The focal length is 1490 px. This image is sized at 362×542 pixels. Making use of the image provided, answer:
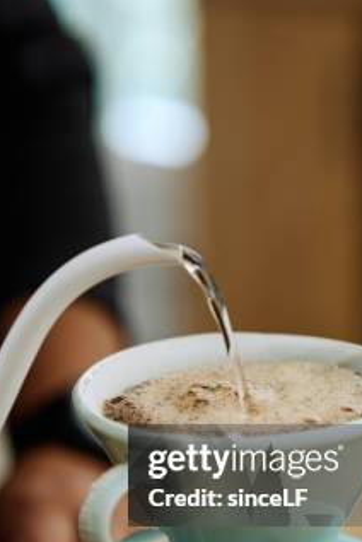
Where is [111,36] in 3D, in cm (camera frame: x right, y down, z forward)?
(-20, -68, 434)

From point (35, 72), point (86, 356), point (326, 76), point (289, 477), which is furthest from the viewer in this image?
point (326, 76)

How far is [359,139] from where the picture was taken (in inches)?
131

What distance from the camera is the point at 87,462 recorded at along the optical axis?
0.98 meters

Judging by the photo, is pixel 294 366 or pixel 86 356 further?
pixel 86 356

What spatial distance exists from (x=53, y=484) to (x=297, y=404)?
1.37ft

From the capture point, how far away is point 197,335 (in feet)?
2.05

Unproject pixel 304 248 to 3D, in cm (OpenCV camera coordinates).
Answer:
(28, -5, 338)

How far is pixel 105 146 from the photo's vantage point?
419 cm

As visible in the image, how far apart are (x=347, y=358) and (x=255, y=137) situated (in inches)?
111

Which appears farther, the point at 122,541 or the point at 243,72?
the point at 243,72

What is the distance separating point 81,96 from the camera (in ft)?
4.22

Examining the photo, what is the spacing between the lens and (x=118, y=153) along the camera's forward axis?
168 inches

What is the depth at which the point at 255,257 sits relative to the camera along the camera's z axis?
11.3ft

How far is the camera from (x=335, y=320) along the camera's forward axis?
11.1ft

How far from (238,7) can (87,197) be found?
226cm

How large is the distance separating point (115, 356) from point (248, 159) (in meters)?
2.85

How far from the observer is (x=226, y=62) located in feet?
11.3

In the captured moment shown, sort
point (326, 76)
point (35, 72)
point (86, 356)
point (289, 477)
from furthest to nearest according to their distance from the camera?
point (326, 76) → point (35, 72) → point (86, 356) → point (289, 477)

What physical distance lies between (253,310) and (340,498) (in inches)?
117

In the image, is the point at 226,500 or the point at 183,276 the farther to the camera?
the point at 183,276

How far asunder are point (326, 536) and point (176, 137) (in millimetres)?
3657

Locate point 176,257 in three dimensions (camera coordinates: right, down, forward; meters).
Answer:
(0.00, 0.00, 0.54)
